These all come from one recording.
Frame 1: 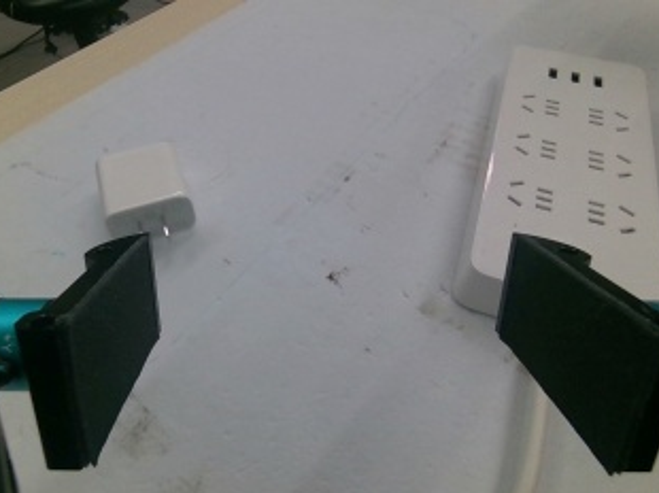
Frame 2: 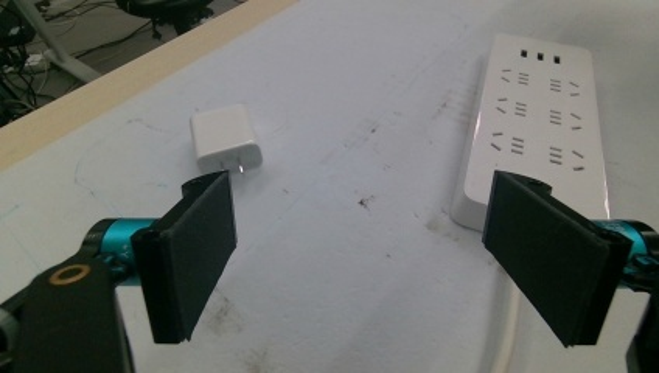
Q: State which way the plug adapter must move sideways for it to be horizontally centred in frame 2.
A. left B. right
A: B
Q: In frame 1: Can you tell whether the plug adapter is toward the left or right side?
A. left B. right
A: A
